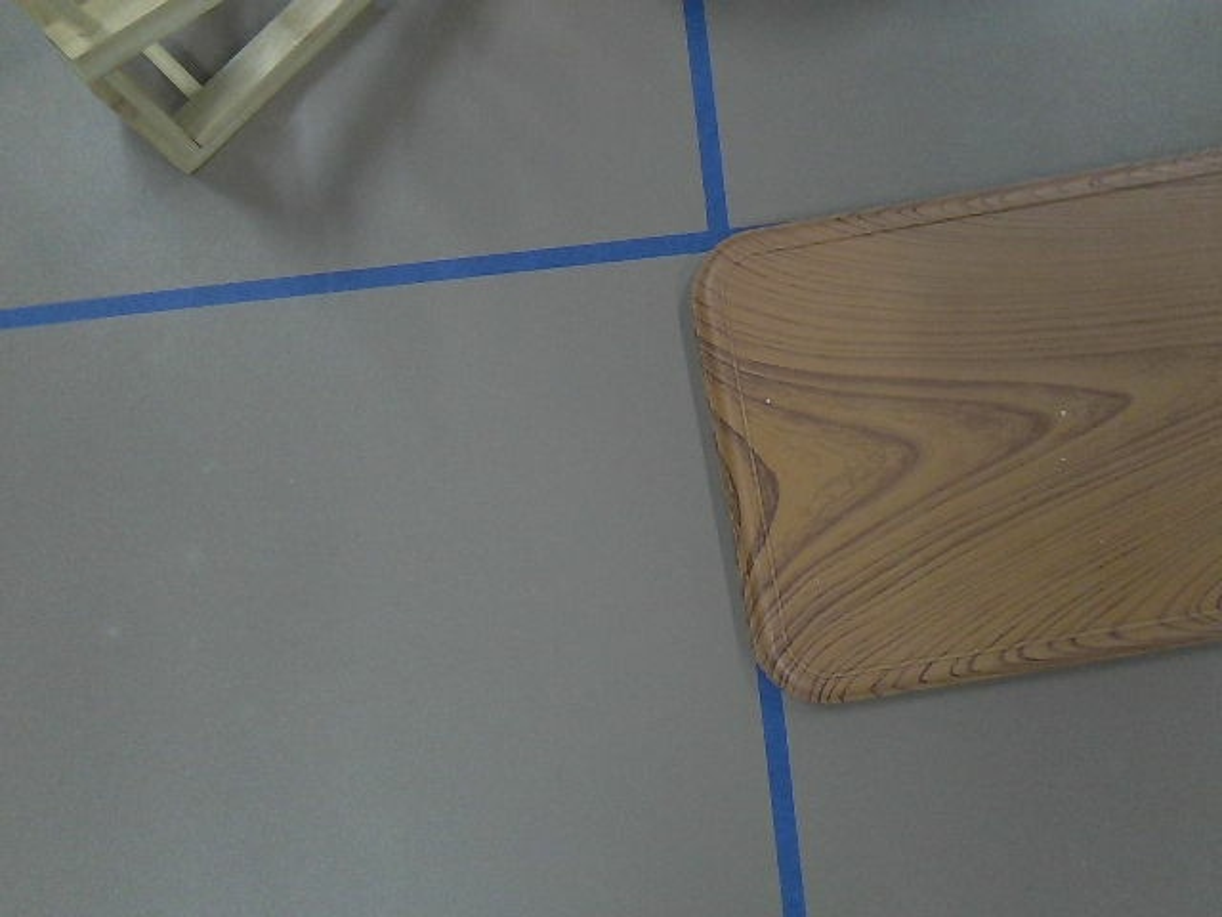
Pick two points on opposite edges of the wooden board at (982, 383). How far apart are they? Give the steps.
True size ~ 21.4 cm
Opposite edges: (951, 198), (1032, 669)
Size in the image = sqrt((1032 - 951)**2 + (669 - 198)**2) = 478 px
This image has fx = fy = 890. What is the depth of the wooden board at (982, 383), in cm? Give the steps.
Distance from the camera = focal length * true size / size in the image = 890 * 21.4 / 478 = 39.8 cm
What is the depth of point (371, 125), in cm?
43.8
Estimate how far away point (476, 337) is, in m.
0.425
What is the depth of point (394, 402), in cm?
42.4
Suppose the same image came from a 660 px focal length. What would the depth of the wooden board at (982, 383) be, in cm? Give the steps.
Distance from the camera = focal length * true size / size in the image = 660 * 21.4 / 478 = 29.5 cm
